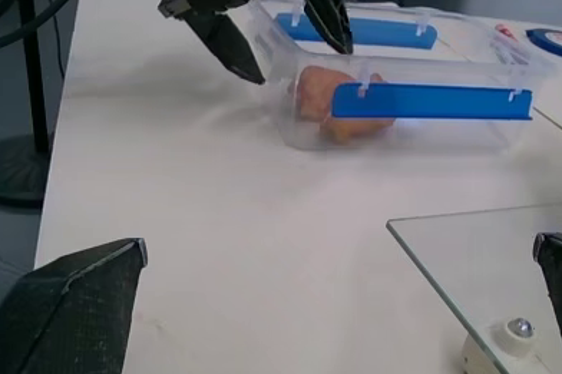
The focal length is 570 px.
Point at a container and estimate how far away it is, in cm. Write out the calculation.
Location: (439, 92)
Edges: (264, 71), (533, 89)
Apparent span = √((533 - 264)² + (89 - 71)²) = 270 px
Actual span ≈ 18.2 cm
Depth = focal length · actual span / apparent span = 570 · 18.2 / 270 = 38.4 cm
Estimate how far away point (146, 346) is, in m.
0.217
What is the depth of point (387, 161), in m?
0.373
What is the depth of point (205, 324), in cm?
23.0
